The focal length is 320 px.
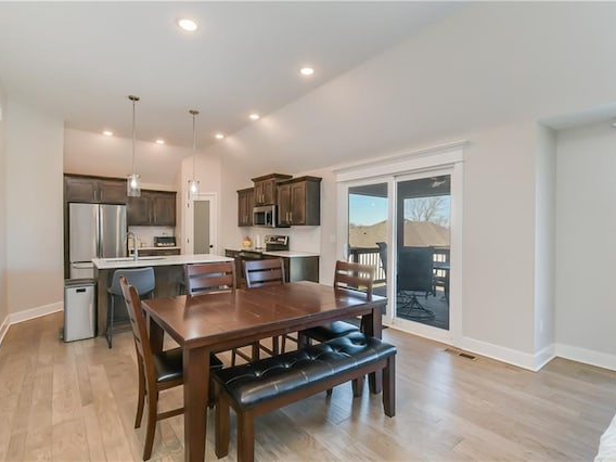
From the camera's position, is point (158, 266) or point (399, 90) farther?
point (158, 266)

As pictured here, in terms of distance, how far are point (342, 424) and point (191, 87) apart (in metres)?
4.04

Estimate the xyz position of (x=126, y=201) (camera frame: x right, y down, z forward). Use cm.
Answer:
(-409, -67, 709)

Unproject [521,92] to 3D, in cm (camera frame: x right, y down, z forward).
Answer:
(194, -126, 300)

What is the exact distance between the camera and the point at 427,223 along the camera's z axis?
13.7ft

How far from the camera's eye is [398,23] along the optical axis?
2777 mm

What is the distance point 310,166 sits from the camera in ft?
18.5

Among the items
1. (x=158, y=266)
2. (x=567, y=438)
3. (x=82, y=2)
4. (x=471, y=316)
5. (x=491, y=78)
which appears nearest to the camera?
(x=567, y=438)

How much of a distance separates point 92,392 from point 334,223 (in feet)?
12.4

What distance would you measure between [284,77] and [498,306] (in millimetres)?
3480

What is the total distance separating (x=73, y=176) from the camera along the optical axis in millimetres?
6367

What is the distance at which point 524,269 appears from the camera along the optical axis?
3.27 metres

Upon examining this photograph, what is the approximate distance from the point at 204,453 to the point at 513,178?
11.6 feet

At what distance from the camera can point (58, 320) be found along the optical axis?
15.1ft

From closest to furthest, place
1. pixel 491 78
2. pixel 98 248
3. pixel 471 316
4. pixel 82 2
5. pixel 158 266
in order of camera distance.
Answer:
pixel 82 2
pixel 491 78
pixel 471 316
pixel 158 266
pixel 98 248

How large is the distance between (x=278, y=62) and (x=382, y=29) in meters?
1.13

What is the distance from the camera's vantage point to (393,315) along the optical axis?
4505mm

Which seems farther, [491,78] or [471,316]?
[471,316]

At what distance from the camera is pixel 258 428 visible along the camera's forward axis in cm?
215

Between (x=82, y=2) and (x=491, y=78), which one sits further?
(x=491, y=78)

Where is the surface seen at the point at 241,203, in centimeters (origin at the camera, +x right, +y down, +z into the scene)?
(-154, -63, 731)

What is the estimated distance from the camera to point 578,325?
3.43m

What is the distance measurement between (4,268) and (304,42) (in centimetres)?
495
